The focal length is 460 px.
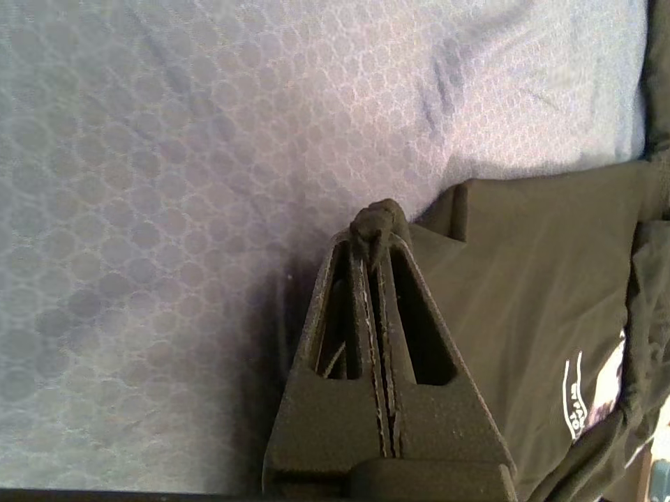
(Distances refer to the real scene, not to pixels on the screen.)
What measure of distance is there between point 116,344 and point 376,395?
2.98 inches

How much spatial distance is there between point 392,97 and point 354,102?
0.069ft

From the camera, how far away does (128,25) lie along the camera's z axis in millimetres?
107

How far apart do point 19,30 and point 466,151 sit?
0.176 m

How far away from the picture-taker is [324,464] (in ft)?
0.226

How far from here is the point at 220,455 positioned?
0.145 metres

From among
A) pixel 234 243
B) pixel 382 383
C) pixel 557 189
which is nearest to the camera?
pixel 382 383

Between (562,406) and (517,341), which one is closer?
(517,341)

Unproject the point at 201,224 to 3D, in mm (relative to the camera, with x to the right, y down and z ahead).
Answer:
(-37, -7, 126)

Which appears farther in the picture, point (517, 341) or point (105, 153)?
point (517, 341)

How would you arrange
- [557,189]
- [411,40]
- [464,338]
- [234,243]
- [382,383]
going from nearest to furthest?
[382,383], [234,243], [411,40], [464,338], [557,189]

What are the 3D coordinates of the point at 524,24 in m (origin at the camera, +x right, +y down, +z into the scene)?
(0.096, -0.115, 0.235)

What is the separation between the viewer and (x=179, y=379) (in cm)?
13.2

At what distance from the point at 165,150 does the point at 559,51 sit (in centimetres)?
24.8

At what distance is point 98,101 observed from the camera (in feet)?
0.343

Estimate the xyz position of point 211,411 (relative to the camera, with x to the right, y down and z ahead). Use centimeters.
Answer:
(-3.9, 5.0, 14.1)

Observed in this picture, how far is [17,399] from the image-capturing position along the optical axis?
105 mm

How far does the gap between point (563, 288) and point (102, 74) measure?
0.309m

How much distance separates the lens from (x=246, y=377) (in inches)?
5.72

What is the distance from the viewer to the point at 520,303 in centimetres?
27.2

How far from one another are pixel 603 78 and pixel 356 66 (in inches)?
10.00

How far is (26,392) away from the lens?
106 millimetres
